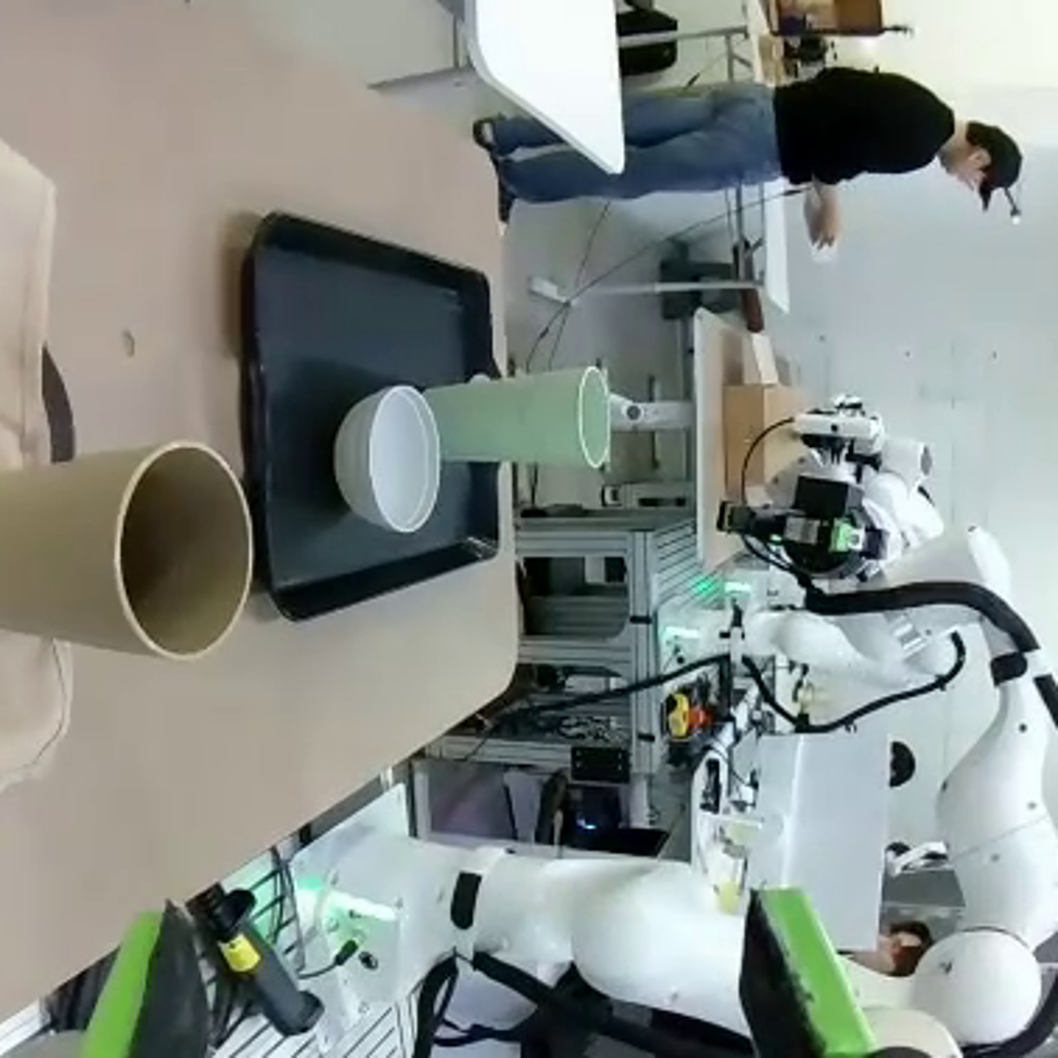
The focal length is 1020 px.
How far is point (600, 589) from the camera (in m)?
3.22
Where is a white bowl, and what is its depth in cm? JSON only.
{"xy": [387, 443], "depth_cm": 76.1}
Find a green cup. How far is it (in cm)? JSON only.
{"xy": [549, 415], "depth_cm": 82.7}
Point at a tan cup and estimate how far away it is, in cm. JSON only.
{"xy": [1, 541], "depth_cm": 37.6}
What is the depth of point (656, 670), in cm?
249.6
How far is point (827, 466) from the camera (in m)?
0.93
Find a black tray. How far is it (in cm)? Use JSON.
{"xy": [351, 317], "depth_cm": 78.9}
